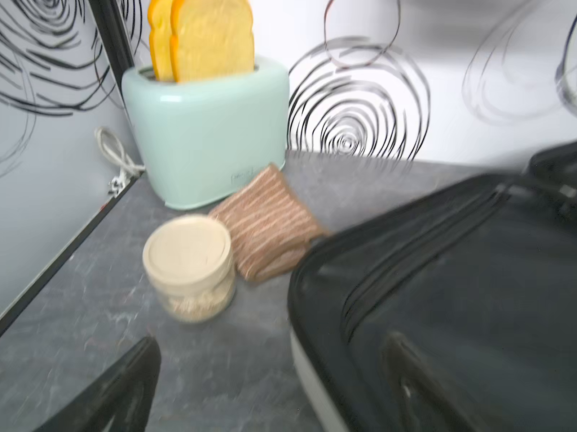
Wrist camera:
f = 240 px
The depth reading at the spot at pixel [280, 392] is 208mm.
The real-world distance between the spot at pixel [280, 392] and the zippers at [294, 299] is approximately 97mm.
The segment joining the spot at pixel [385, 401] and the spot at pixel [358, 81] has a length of 458mm.
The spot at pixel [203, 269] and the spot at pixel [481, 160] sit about 572mm from each other.
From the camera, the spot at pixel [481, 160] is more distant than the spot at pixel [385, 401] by 380mm.
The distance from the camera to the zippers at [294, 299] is 170mm.
